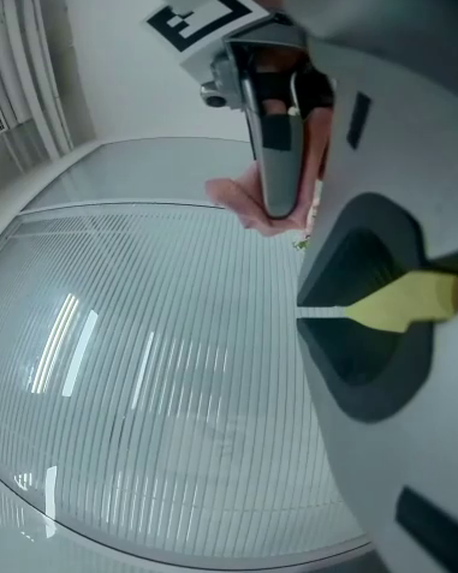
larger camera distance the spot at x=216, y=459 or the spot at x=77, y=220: The spot at x=77, y=220.
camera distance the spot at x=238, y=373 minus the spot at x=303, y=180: 9.9 inches.
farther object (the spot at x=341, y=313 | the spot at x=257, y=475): The spot at x=341, y=313.
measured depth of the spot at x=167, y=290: 18.9 inches.
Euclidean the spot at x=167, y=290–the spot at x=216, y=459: 16.8 inches.
